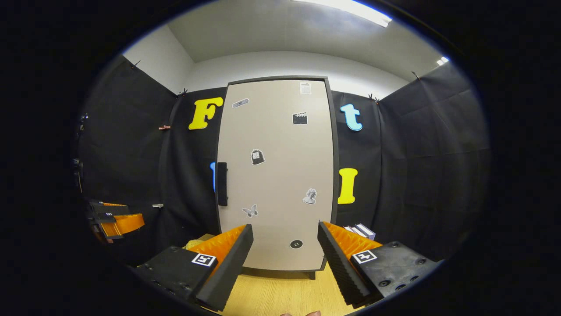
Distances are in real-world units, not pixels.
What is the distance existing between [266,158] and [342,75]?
1335 mm

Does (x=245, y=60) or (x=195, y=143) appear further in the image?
(x=245, y=60)

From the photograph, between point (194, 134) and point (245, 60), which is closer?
point (194, 134)

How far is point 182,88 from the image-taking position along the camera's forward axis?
0.967 m

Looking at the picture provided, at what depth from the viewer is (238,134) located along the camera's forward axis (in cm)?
40.4

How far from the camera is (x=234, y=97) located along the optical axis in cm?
42.4

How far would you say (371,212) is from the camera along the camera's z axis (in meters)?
0.886

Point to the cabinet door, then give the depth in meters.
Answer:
[276, 175], 0.386 meters

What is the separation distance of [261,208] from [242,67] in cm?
153.5

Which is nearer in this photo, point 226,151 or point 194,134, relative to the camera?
point 226,151

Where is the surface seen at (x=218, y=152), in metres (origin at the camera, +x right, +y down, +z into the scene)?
(-0.195, -0.031, 0.399)

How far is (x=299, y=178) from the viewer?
1.252 ft

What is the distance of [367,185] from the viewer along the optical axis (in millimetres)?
913

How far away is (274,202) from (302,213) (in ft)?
0.284

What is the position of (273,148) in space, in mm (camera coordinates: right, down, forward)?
(-25, -41, 393)

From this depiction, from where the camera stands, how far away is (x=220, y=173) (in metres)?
0.380

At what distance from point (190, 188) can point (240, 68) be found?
1.381m

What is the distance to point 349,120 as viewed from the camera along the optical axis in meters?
0.962
